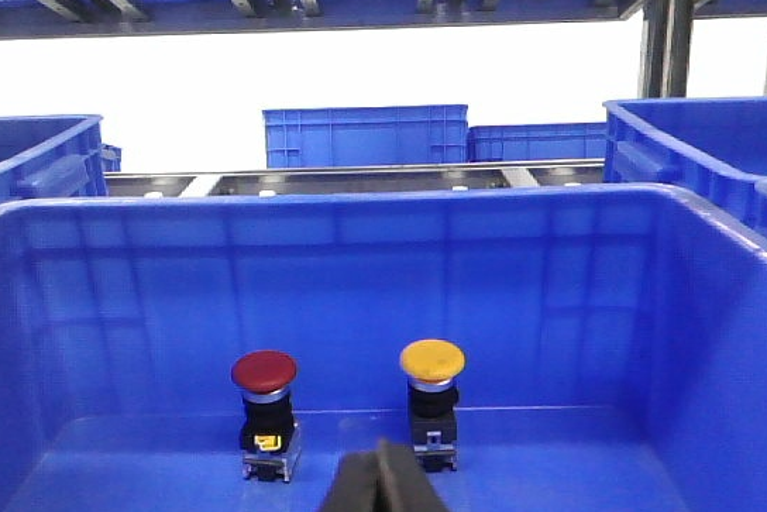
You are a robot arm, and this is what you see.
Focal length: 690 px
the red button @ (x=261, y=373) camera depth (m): 0.41
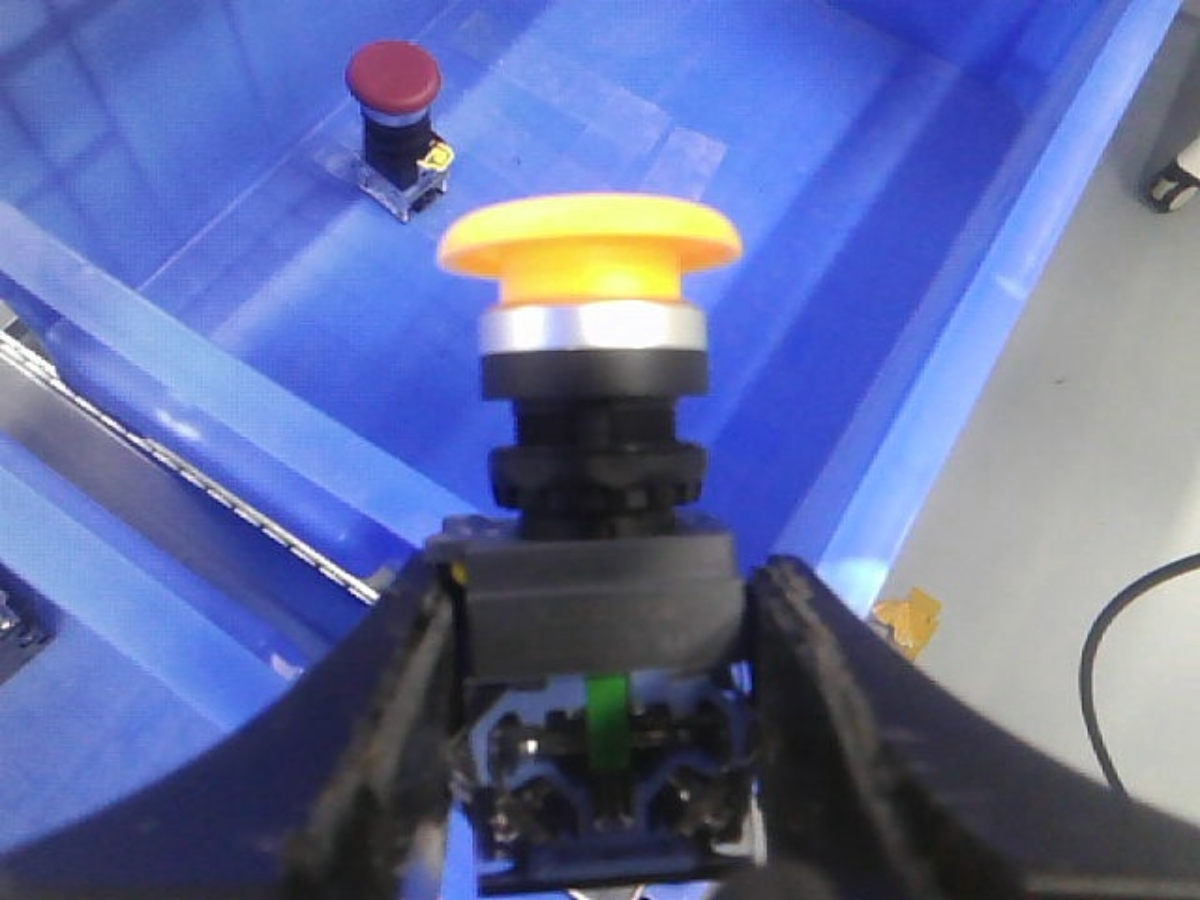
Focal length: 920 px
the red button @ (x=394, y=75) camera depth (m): 0.38
